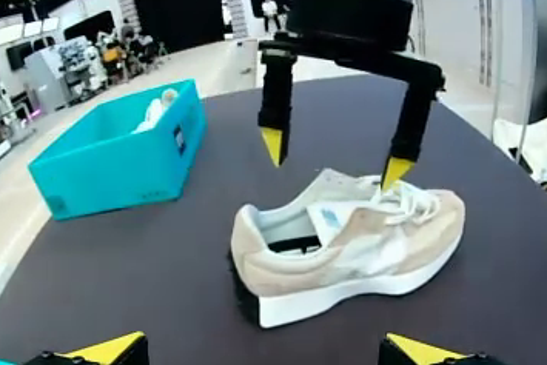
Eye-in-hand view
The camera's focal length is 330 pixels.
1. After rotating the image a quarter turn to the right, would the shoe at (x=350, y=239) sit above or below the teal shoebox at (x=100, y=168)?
Below
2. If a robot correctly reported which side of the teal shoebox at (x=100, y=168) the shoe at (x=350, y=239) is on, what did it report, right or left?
Right
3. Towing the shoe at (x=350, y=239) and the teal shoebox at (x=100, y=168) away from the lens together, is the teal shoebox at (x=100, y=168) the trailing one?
No
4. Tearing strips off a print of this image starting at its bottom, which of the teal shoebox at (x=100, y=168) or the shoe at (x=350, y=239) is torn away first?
The shoe
